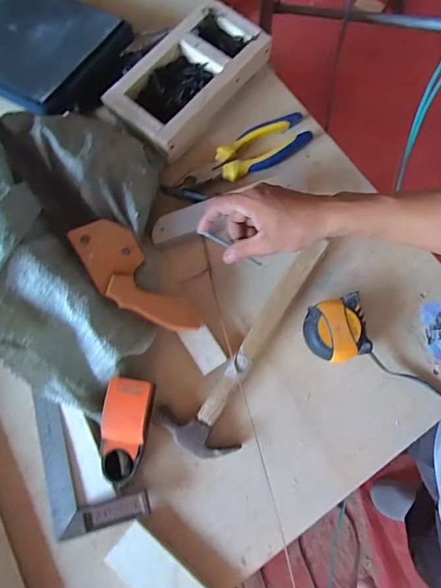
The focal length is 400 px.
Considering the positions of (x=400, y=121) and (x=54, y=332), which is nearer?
(x=54, y=332)

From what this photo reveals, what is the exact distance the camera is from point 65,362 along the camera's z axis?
0.47m

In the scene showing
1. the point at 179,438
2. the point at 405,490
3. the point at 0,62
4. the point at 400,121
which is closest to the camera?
the point at 179,438

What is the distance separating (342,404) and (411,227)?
228mm

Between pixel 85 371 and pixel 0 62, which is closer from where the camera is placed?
pixel 85 371

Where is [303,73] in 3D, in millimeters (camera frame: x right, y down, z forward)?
(298, -784, 1409)

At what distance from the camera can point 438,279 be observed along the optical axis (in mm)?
511

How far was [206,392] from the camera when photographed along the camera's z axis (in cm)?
49.9

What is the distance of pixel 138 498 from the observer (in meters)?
0.45

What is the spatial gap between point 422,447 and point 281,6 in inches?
40.90

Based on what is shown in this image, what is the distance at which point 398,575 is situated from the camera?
3.410 ft

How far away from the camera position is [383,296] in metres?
0.50

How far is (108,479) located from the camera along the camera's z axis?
0.45 meters

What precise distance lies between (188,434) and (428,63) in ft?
4.97

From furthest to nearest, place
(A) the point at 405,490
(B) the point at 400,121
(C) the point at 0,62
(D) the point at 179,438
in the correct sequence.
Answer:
(B) the point at 400,121 → (A) the point at 405,490 → (C) the point at 0,62 → (D) the point at 179,438

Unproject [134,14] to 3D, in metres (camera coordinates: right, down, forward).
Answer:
(-0.132, -0.431, 0.621)

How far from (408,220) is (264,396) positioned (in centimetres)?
25.5

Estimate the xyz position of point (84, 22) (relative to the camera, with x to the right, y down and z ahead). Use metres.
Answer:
(-0.181, -0.364, 0.541)

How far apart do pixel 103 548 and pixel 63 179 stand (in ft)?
1.40

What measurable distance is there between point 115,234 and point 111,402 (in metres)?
0.19

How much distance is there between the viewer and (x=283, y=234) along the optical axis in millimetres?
405

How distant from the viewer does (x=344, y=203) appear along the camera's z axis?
15.24 inches

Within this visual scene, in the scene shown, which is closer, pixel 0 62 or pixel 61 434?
pixel 61 434
